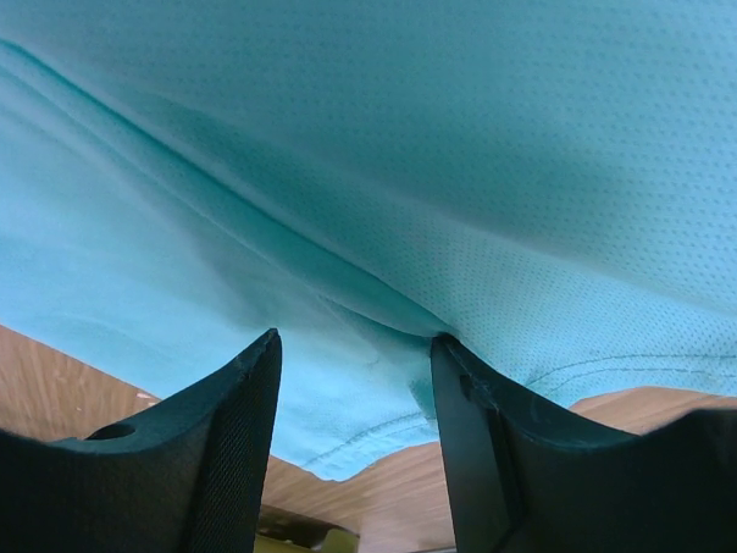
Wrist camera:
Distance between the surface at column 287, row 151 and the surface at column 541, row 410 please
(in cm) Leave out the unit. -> 7.3
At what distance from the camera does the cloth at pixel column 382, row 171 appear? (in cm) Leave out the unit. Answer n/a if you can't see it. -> 10.3
